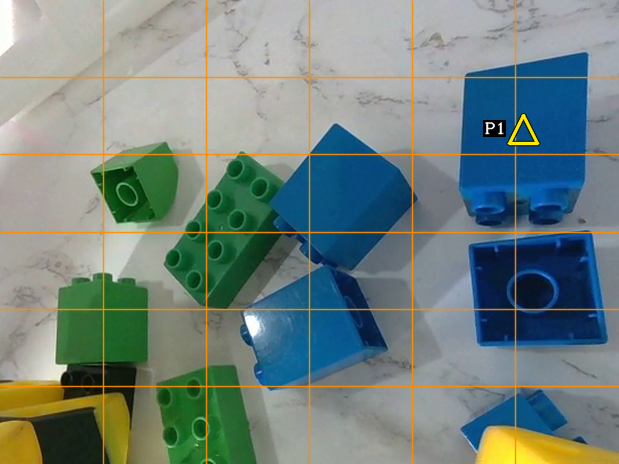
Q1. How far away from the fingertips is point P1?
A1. 116 mm.

